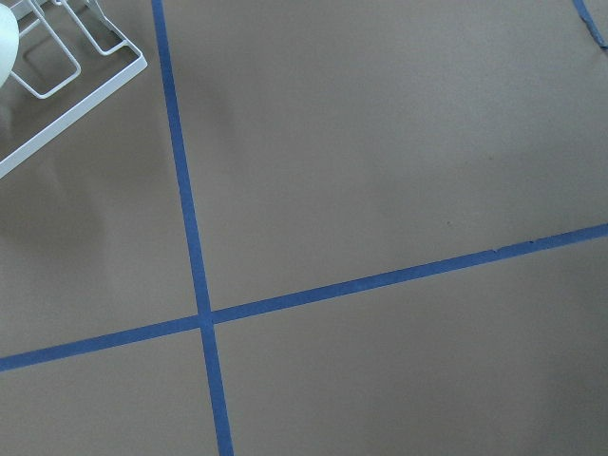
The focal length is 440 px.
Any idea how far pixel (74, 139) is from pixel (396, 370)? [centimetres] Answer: I get 32.6 centimetres.
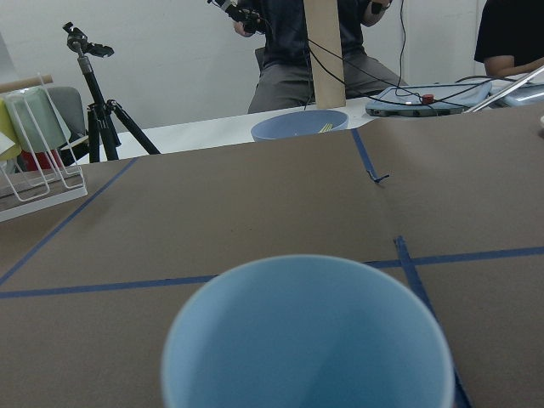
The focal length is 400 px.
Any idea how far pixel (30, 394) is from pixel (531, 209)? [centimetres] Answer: I get 44.0 centimetres.
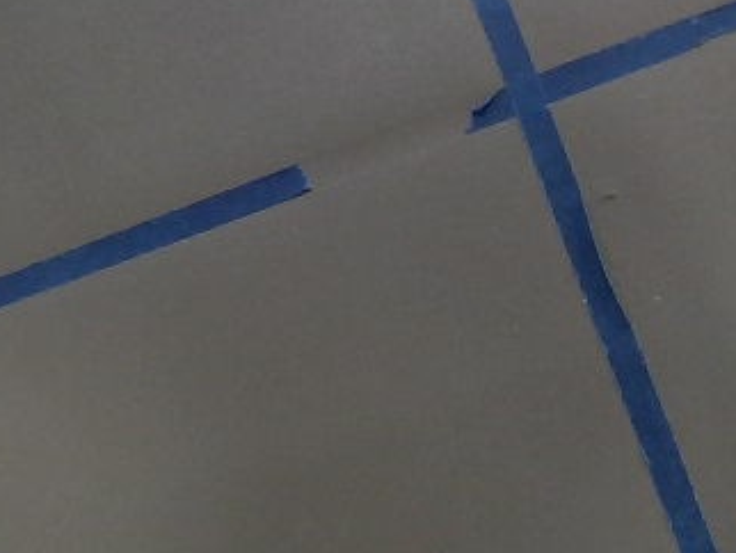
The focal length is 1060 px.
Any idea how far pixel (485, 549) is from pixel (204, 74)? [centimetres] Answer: I get 17.1 centimetres.
